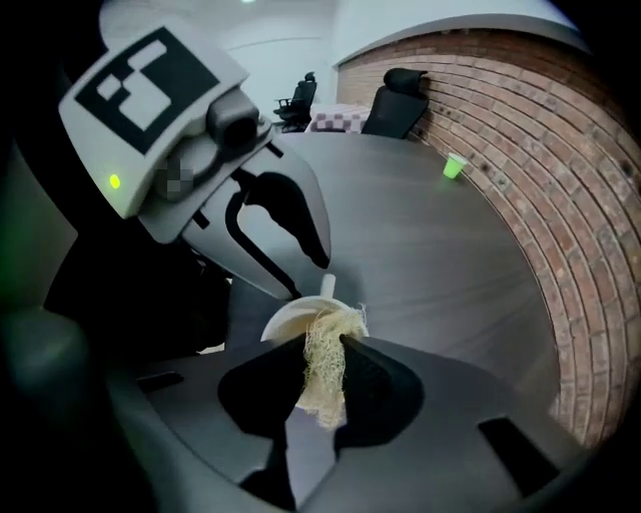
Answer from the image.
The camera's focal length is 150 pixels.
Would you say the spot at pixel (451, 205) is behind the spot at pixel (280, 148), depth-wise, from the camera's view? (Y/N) Y
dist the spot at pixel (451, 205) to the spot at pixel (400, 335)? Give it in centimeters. about 41.2 centimeters
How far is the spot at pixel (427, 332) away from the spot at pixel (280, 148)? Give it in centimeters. about 29.6 centimeters
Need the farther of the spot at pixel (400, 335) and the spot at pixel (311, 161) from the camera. the spot at pixel (311, 161)
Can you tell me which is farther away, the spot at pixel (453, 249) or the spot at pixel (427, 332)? the spot at pixel (453, 249)
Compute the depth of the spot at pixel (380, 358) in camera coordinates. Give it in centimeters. about 6.1 centimeters
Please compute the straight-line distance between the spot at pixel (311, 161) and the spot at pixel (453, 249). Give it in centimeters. about 46.5 centimeters
